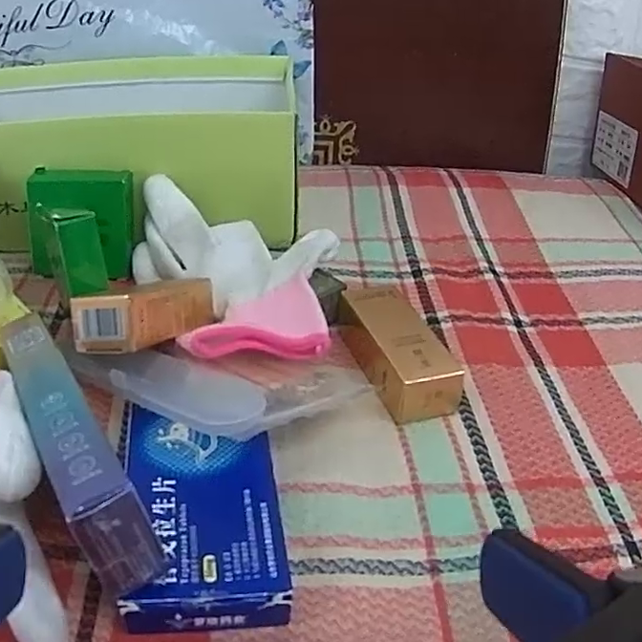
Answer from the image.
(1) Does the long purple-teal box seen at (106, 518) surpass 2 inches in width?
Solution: No
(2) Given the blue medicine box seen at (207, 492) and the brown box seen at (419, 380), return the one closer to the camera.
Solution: The blue medicine box.
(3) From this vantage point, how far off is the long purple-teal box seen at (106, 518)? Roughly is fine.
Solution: It's 8 inches away.
